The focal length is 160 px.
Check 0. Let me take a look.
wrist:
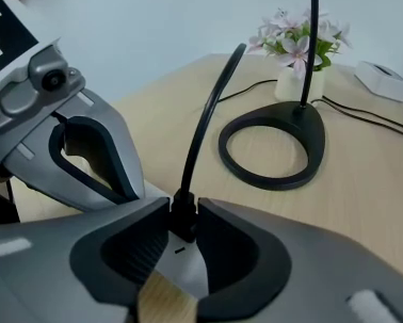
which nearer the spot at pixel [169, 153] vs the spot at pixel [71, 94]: spot at pixel [71, 94]
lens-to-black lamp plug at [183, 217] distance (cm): 11.5
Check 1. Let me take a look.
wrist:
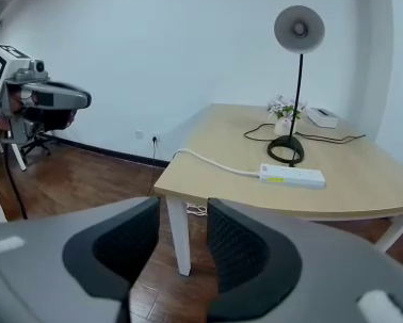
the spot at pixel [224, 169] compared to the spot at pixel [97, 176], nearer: spot at pixel [224, 169]
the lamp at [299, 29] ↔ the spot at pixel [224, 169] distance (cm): 49.0
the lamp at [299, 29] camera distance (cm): 33.1
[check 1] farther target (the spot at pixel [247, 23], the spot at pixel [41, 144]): spot at pixel [41, 144]
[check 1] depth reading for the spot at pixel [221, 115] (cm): 95.2
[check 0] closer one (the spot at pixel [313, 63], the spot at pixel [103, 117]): spot at pixel [103, 117]
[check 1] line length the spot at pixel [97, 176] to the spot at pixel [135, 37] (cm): 144.4
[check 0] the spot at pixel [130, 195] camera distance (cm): 11.9
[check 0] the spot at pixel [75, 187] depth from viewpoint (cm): 9.2
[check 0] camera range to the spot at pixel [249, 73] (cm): 44.9
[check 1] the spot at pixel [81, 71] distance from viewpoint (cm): 128.1
